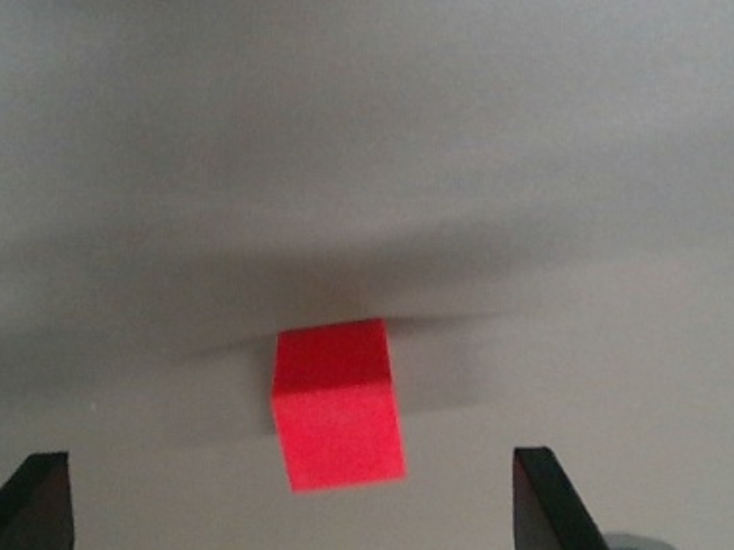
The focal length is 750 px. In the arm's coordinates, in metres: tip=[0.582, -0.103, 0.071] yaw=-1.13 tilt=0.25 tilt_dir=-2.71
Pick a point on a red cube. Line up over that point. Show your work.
Red cube: at (334, 411)
Going straight down, the gripper lands at: (305, 291)
Error right in the picture ≈ 0.009 m
Error up in the picture ≈ -0.021 m
Picture right, in the arm's axes = (cos(yaw), sin(yaw)) = (cos(-1.13), sin(-1.13)) = (0.427, -0.904)
Picture up, in the arm's axes = (-sin(yaw), cos(yaw)) = (0.904, 0.427)
Move = error right · picture right + error up · picture up = 0.009 · (0.427, -0.904) + (-0.021) · (0.904, 0.427) = (-0.015, -0.017) m
Target = tip + move = (0.582, -0.103) + (-0.015, -0.017) = (0.567, -0.120) m
Distance to move = √((-0.015)² + (-0.017)²) = 0.023 m
Lined up to begin with (within 0.02 m)? 0.023 ≥ 0.02, so no
